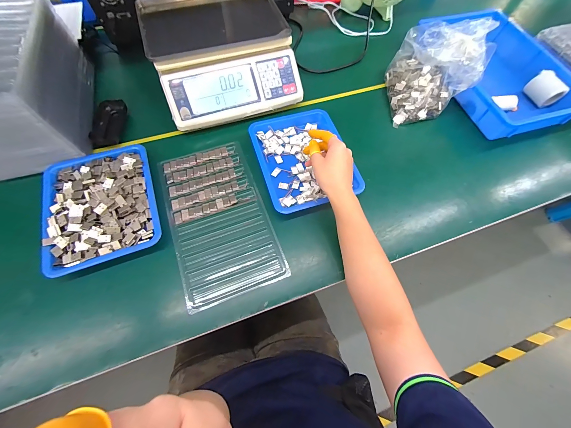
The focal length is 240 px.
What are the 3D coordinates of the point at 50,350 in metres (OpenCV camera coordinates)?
(-0.394, 0.230, 0.405)

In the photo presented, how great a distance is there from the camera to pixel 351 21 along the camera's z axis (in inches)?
29.78

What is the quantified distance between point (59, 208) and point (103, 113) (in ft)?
0.748

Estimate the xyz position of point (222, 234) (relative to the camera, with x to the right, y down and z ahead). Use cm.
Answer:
(-11.1, 3.5, 42.4)

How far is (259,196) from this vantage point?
458 millimetres

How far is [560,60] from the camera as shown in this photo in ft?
1.836

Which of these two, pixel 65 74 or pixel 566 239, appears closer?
pixel 65 74

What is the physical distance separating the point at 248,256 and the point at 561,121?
0.746 m

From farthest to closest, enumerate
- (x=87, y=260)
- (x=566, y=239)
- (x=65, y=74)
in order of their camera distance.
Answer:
1. (x=566, y=239)
2. (x=65, y=74)
3. (x=87, y=260)

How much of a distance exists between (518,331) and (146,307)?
149.9 cm

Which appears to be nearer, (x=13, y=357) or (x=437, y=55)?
(x=13, y=357)

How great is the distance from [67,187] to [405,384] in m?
0.588

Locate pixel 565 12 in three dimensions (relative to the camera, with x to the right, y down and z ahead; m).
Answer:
(0.979, -0.706, 0.846)

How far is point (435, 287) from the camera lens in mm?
1148

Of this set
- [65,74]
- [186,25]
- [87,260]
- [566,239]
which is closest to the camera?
[87,260]

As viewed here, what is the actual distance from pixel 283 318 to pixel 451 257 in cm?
102.5

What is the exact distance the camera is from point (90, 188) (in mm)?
417

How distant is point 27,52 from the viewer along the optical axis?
366mm

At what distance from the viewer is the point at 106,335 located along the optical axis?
45.2cm

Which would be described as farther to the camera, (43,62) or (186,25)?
(186,25)

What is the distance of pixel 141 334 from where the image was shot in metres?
0.476

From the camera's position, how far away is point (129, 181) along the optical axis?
43.3cm

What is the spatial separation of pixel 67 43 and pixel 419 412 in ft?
2.683
